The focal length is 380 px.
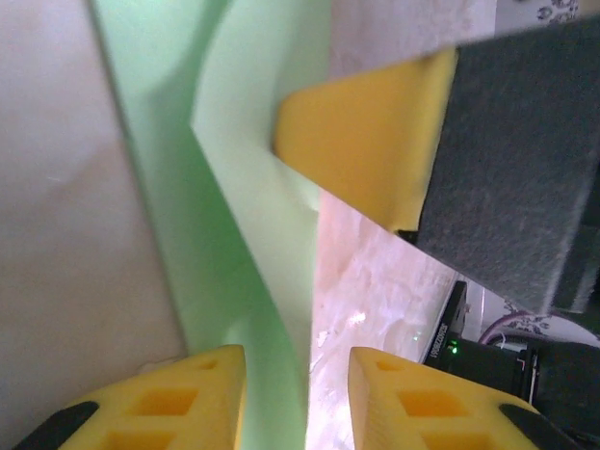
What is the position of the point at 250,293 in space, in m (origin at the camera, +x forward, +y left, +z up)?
(0.110, 0.014, -0.020)

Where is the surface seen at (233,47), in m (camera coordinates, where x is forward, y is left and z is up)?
(0.088, 0.016, 0.041)

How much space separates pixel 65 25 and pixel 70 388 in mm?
63

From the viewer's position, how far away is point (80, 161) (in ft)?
0.214

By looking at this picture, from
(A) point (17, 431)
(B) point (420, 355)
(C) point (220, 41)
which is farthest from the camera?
(B) point (420, 355)

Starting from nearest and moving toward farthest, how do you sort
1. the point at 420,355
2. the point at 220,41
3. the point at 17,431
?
the point at 17,431
the point at 220,41
the point at 420,355

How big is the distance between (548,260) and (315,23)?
9.2 centimetres

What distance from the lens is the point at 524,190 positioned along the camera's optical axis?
7.0 centimetres

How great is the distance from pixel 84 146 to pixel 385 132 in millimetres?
54

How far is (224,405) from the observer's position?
7.1 cm

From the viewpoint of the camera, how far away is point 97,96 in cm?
6.6

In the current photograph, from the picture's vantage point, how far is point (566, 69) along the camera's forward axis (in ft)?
0.210

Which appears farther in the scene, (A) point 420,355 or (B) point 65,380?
(A) point 420,355

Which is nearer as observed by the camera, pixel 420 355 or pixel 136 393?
pixel 136 393

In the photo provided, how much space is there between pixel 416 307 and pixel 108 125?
25.8 centimetres

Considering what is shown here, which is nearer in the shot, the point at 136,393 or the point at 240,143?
the point at 136,393

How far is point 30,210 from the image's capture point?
0.060 m

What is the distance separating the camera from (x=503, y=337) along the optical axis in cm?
62.2

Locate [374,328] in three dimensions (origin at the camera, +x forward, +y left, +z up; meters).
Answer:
(0.207, -0.040, -0.056)

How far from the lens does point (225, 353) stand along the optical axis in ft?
0.279

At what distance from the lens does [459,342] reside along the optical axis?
352 millimetres

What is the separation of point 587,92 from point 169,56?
7.8cm

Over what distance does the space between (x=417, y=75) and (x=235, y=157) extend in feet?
0.156
